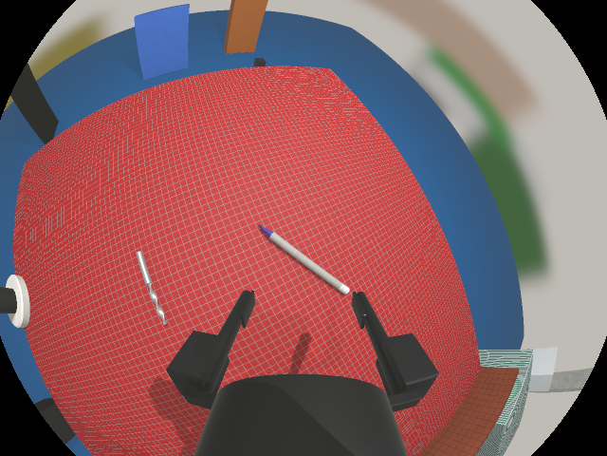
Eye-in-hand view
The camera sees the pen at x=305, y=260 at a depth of 24.5 centimetres.
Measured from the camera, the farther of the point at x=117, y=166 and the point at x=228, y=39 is the point at x=228, y=39.
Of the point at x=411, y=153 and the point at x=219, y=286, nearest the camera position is the point at x=219, y=286.
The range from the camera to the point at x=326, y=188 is 30.1 centimetres.
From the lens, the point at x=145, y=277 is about 17.6 centimetres away.
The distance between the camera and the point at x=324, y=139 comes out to 33.5 centimetres.
